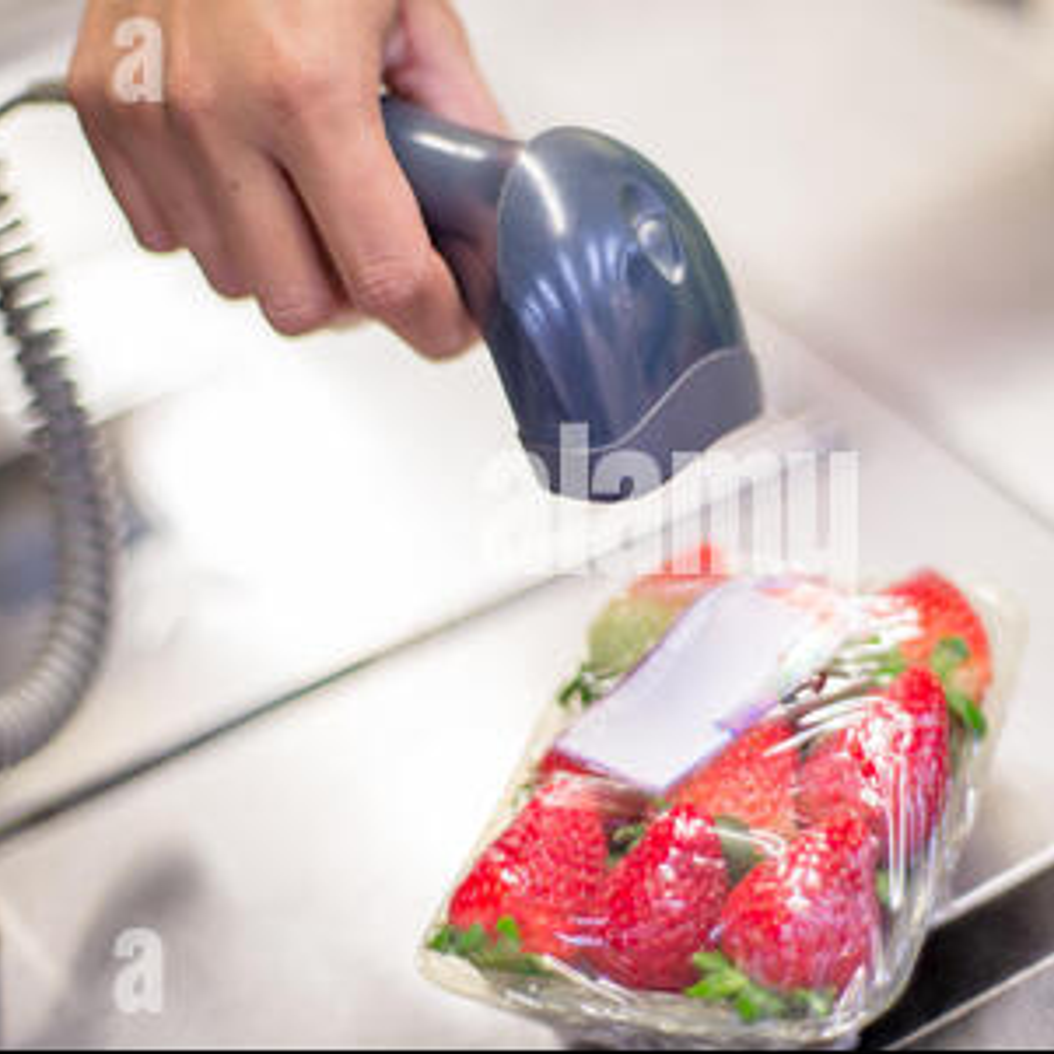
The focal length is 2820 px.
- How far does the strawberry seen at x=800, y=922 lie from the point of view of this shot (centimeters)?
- approximately 67.3 cm
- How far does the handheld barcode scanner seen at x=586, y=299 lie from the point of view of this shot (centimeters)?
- approximately 66.1 cm
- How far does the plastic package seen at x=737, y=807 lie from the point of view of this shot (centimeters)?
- approximately 70.1 cm
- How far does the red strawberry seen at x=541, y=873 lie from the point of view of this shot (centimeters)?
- approximately 69.7 cm
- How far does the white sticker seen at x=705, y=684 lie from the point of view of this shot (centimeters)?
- approximately 72.7 cm
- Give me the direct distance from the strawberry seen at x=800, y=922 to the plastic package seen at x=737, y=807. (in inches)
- approximately 1.6 in
